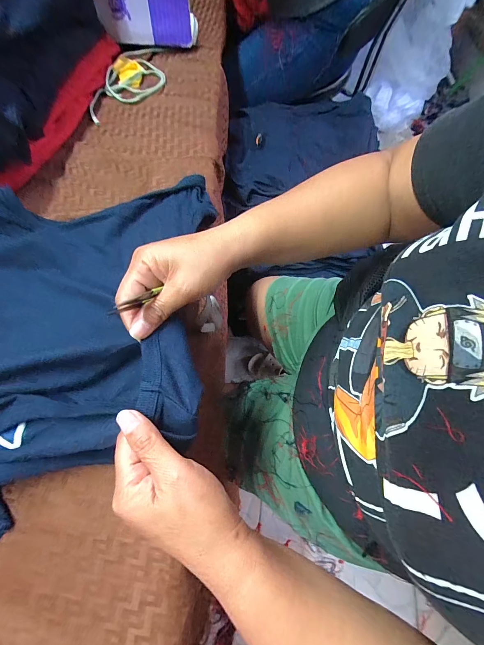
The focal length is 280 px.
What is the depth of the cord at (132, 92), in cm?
54.1
